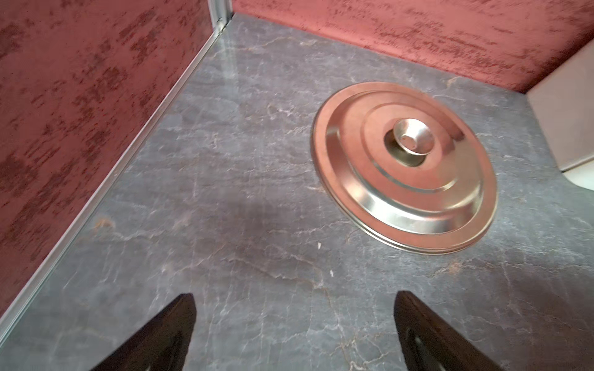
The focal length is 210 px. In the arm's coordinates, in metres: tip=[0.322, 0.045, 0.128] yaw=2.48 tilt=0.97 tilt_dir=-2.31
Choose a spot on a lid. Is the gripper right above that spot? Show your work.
Lid: at (405, 169)
Spot straight below the gripper: (279, 303)
Offset right in the image ≈ 0.154 m
Offset up in the image ≈ 0.141 m
Image right, in the arm's axes = (cos(yaw), sin(yaw)) = (cos(2.48), sin(2.48)) = (-0.789, 0.614)
Image up, in the arm's axes = (-sin(yaw), cos(yaw)) = (-0.614, -0.789)
Move = offset right · image right + offset up · image up = 0.154 · (-0.789, 0.614) + 0.141 · (-0.614, -0.789) = (-0.208, -0.017) m
New position = tip + move = (0.322, 0.045) + (-0.208, -0.017) = (0.114, 0.028) m
Distance to move = √((-0.208)² + (-0.017)²) = 0.209 m
Lined up (within 0.02 m)? 0.209 ≥ 0.02, so no
